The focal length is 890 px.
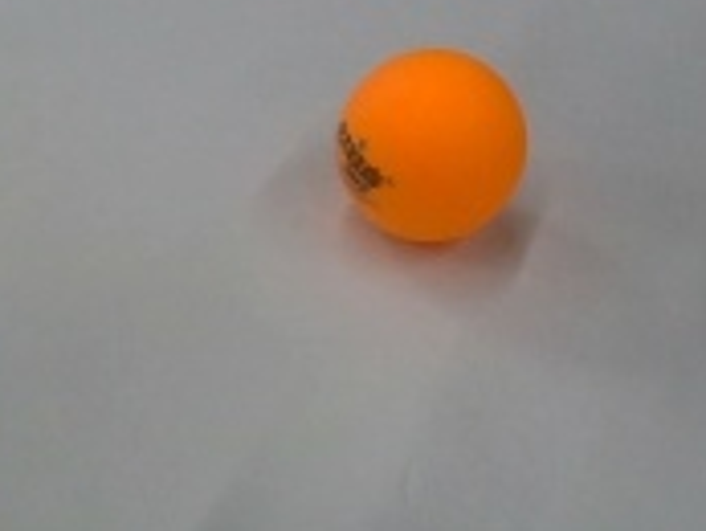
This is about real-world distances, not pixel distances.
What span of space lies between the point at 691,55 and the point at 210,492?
0.673 ft

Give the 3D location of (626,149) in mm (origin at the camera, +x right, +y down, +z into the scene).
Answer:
(70, -30, 236)

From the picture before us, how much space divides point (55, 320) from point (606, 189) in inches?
5.29

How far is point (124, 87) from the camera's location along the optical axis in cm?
23.8

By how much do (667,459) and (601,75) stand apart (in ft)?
0.44

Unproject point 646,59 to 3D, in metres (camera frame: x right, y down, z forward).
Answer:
(0.087, -0.061, 0.272)

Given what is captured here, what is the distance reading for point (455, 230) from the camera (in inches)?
7.32

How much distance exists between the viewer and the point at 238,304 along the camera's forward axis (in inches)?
7.20

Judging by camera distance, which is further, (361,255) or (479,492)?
(361,255)

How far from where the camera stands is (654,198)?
8.77 inches

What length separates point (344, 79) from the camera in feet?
0.82

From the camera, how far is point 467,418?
0.17 metres

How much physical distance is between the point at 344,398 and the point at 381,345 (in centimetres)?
1.6

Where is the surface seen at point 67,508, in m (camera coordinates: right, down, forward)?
(-0.048, 0.041, 0.145)

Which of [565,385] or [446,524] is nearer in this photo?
[446,524]

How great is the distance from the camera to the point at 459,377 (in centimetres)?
17.5

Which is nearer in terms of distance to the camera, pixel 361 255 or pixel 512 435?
pixel 512 435

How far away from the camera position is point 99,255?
0.623 feet

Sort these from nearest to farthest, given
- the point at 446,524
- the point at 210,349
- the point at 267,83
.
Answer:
the point at 446,524, the point at 210,349, the point at 267,83

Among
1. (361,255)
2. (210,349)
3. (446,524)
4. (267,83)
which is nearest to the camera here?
(446,524)

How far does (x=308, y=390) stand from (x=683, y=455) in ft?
0.23

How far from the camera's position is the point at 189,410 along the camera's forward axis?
0.532 ft

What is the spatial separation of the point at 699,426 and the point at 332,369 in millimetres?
70
